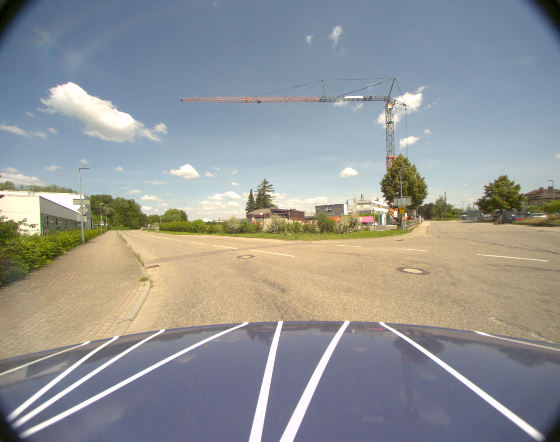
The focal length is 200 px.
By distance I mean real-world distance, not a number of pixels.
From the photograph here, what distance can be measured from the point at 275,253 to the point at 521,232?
20.4m

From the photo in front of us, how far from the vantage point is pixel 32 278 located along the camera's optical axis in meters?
5.91

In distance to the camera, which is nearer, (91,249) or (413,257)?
(413,257)

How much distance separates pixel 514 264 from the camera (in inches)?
248

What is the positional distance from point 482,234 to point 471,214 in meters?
55.6

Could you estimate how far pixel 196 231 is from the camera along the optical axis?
1399 inches

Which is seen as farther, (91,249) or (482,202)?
(482,202)

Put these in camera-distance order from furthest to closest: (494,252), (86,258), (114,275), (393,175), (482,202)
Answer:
(482,202) > (393,175) > (86,258) > (494,252) > (114,275)

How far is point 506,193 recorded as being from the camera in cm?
3920

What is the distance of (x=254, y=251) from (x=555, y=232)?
22.0m

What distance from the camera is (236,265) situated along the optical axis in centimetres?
745

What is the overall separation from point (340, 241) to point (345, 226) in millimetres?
5425

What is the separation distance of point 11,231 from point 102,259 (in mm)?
3164

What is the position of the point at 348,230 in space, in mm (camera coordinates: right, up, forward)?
(6833, -772, 20051)

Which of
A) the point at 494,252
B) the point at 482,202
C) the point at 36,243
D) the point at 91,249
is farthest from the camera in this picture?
the point at 482,202

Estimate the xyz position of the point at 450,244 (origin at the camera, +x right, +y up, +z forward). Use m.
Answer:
(9.75, -1.24, 11.35)

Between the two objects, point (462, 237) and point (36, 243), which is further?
point (462, 237)

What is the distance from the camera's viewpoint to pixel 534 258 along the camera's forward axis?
7018 millimetres

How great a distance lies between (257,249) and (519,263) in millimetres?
10759

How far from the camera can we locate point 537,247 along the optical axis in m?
9.09

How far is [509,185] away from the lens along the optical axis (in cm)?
4060

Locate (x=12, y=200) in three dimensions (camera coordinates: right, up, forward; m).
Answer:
(-22.25, 1.89, 16.30)

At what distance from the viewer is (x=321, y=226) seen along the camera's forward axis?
21476mm
